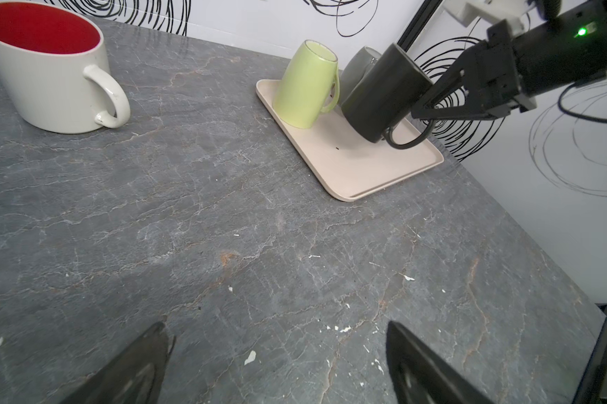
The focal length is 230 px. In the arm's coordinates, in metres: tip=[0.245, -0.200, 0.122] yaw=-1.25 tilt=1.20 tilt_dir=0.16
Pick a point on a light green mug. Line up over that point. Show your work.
Light green mug: at (304, 85)
Going straight down, the gripper lands at: (221, 365)
Error right in the image ≈ 0.062 m
Error up in the image ≈ 0.329 m
Image right, in the arm's axes = (cos(yaw), sin(yaw)) = (cos(-1.25), sin(-1.25)) = (0.315, -0.949)
Image up, in the arm's axes = (-sin(yaw), cos(yaw)) = (0.949, 0.315)
Move = error right × image right + error up × image up = 0.062 × (0.315, -0.949) + 0.329 × (0.949, 0.315) = (0.332, 0.045) m
New position = tip + move = (0.245, -0.200) + (0.332, 0.045) = (0.577, -0.155) m
Distance to move = √(0.332² + 0.045²) = 0.335 m
Lined up to begin with (within 0.02 m)? 0.335 ≥ 0.02, so no
